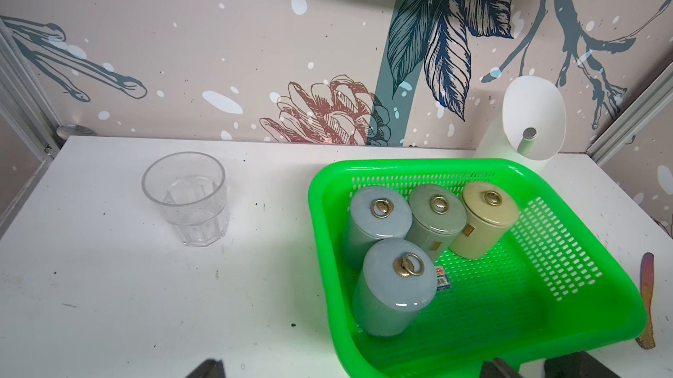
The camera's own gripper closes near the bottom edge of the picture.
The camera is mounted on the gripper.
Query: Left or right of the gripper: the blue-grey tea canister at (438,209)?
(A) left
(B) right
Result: B
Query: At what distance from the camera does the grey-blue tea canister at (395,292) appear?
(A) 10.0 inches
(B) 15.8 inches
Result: A
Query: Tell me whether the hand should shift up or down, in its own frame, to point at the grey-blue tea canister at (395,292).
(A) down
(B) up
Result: A
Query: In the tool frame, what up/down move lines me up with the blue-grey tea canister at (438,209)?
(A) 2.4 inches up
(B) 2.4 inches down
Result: B
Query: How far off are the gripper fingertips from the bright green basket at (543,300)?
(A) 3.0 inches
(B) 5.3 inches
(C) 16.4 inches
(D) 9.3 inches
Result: C
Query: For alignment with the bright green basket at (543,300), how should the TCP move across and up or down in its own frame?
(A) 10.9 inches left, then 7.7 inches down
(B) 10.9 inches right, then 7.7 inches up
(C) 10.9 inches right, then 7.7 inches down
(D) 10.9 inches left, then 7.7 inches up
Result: C
